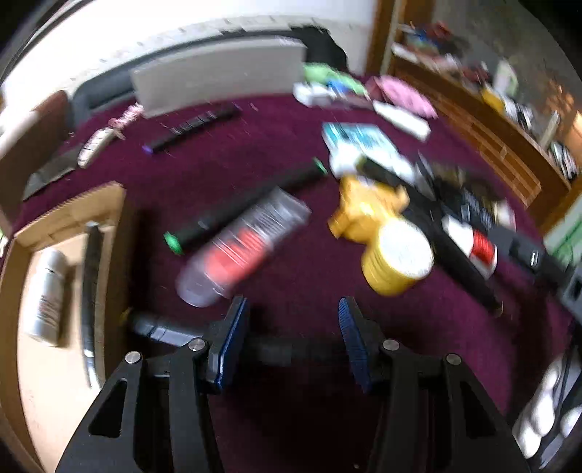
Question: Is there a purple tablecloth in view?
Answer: Yep.

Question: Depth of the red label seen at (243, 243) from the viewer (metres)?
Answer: 0.144 m.

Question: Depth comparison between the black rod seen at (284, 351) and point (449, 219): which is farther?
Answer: Point (449, 219).

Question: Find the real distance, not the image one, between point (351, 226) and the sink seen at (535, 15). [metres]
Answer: Not in view.

